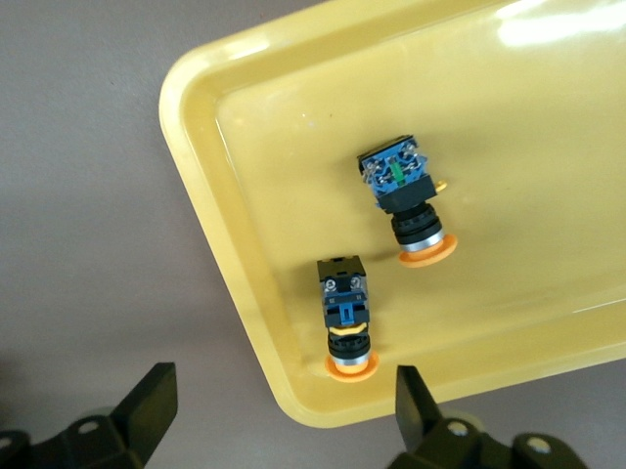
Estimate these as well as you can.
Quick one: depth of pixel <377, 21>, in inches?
About 8.0 inches from the camera.
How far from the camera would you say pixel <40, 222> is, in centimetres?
It's roughly 26.1 centimetres from the lens.
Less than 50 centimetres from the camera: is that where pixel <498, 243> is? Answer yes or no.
yes
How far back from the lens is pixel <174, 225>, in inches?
The camera is 10.3 inches from pixel <174, 225>.
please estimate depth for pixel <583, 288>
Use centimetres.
27.3 centimetres from the camera.
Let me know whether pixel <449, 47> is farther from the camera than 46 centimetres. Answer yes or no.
no
